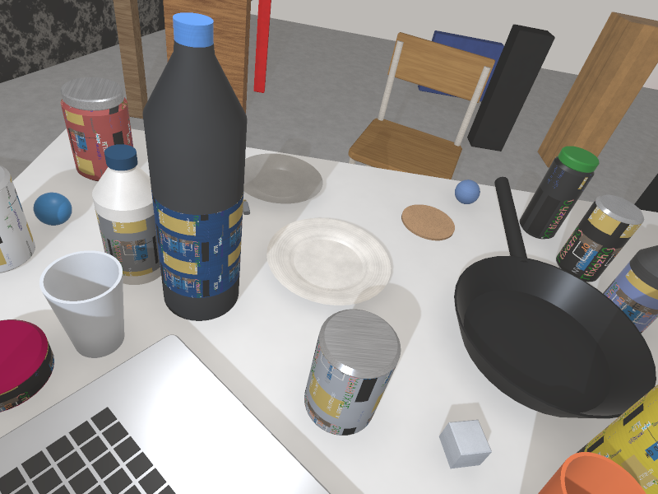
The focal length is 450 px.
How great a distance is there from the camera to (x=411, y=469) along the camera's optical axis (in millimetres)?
427

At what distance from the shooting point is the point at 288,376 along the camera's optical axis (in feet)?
1.572

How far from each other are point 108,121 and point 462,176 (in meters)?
2.485

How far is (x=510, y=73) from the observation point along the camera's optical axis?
9.196 ft

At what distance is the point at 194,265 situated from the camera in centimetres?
45.5

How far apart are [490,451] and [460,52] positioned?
1.786m

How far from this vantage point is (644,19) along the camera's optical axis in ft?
8.602

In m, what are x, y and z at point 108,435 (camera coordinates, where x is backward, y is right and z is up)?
(-0.392, -0.194, -0.165)

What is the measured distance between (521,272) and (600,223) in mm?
128

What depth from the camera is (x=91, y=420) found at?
400 mm

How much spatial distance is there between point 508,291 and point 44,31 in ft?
11.034

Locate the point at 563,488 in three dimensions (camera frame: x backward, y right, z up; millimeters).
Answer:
(-326, 171, -176)

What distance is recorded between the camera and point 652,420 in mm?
350

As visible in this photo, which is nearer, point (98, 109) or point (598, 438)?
point (598, 438)

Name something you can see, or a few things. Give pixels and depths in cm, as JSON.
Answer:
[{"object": "bottle", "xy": [127, 216], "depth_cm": 47.0}, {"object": "jar", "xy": [94, 122], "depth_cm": 60.5}]

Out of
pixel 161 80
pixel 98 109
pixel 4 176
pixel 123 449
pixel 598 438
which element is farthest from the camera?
pixel 98 109

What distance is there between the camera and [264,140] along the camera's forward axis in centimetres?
273.3

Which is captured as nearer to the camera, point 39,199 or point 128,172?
point 128,172
